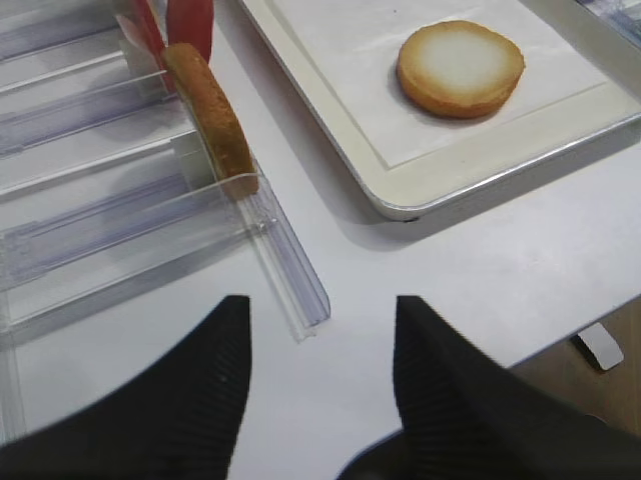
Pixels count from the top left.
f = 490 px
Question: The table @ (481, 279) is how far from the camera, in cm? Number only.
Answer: 30.7

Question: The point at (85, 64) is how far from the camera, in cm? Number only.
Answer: 41.7

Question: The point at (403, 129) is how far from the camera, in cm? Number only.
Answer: 37.2

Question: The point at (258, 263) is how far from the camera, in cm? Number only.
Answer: 31.5

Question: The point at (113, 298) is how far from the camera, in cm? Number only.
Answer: 30.4

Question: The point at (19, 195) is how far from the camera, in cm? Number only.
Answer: 34.6

